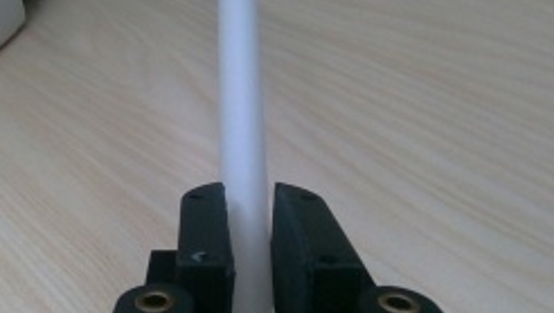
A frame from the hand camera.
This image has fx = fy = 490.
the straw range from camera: 5.9 inches
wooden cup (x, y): Not in this picture
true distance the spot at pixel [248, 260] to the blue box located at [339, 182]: Not in frame
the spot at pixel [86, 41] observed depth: 10.1 inches
